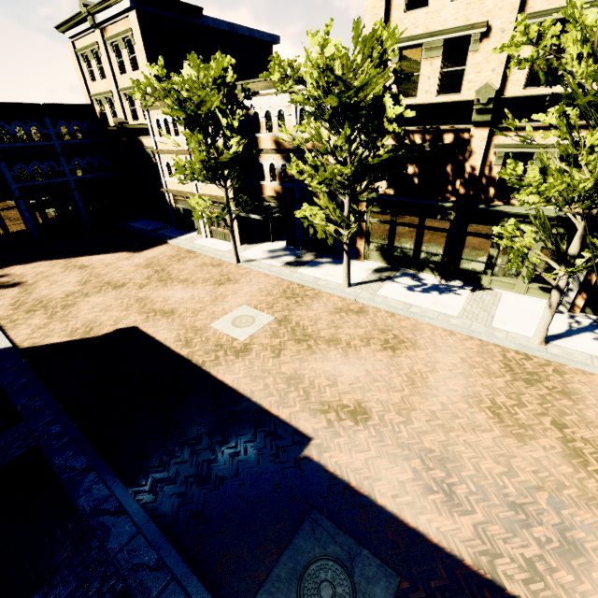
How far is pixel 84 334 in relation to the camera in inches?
513

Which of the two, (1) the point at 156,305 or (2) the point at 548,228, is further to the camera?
(1) the point at 156,305

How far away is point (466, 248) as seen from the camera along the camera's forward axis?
1477 centimetres

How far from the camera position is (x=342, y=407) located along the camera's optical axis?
29.9ft

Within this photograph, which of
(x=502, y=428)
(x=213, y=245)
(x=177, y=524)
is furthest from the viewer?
(x=213, y=245)

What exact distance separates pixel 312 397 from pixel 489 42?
14.5 m

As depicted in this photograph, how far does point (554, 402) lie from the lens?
29.4ft

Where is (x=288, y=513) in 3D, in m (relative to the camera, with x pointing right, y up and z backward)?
(-0.24, -4.78, -6.67)

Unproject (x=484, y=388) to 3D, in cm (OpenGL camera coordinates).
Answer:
(592, -285, -955)

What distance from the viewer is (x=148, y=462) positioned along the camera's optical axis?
7844mm

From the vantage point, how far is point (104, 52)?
73.4ft

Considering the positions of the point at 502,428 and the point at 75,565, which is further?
the point at 502,428

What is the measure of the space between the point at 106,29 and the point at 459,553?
3367 cm

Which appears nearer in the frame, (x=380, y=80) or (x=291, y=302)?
(x=380, y=80)

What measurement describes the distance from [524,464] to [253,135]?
20.1 meters

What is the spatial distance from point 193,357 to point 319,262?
9.93 metres

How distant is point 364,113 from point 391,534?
1234cm

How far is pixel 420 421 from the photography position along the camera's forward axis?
28.1 feet

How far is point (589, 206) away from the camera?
26.7ft

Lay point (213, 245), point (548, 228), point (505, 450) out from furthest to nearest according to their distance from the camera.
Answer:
point (213, 245) → point (548, 228) → point (505, 450)

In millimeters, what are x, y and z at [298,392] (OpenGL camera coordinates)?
(-15, -3040, -9680)

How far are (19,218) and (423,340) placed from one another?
32173 mm

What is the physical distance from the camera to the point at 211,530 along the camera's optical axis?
645cm
